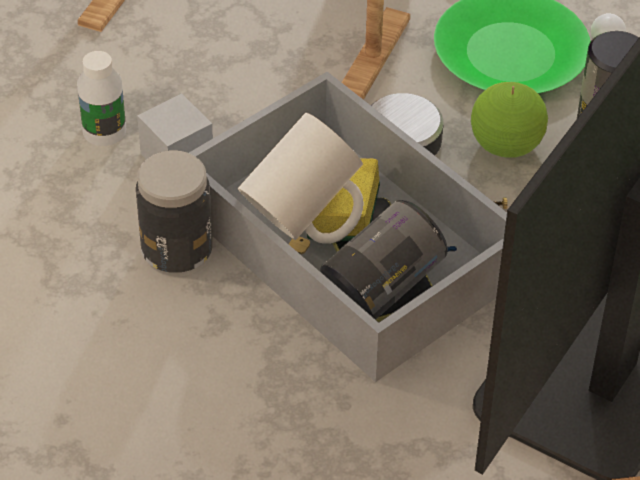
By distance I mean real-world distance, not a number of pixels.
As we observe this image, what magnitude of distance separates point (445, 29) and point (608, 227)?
593 mm

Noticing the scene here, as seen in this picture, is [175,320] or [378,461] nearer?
[378,461]

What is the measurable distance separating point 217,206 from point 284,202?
0.316 ft

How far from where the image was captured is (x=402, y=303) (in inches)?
72.01

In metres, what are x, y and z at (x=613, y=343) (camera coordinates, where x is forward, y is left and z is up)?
(1.694, -0.269, -0.095)

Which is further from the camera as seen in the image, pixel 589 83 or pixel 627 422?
pixel 589 83

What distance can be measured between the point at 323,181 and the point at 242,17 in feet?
1.305

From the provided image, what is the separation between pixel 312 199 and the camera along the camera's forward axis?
5.902 ft

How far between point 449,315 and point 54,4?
652mm

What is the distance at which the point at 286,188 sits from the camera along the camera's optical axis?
178.9cm

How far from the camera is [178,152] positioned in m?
1.825

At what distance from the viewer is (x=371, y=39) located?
6.721 ft

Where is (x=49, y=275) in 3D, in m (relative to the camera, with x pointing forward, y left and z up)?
(1.863, 0.273, -0.036)

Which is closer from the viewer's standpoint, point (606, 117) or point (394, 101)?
point (606, 117)

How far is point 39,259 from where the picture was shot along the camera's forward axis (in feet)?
6.160

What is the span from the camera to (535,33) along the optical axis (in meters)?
2.111

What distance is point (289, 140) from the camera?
1809mm
